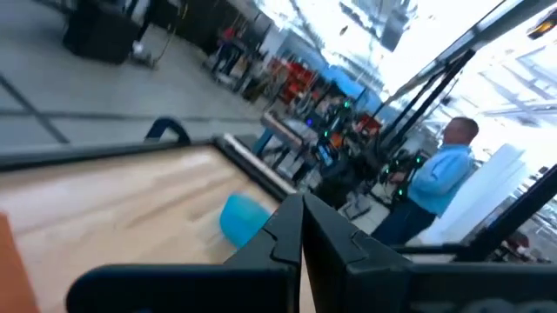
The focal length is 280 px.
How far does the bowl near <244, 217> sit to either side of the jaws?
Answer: left 0.080 m
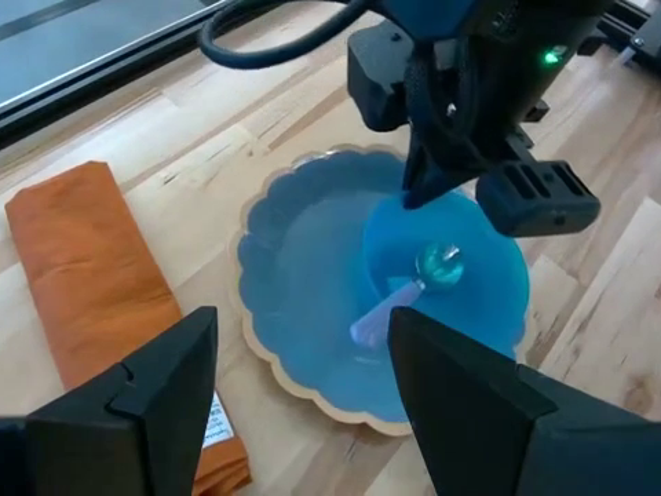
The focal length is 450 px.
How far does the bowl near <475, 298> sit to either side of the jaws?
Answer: right 0.135 m
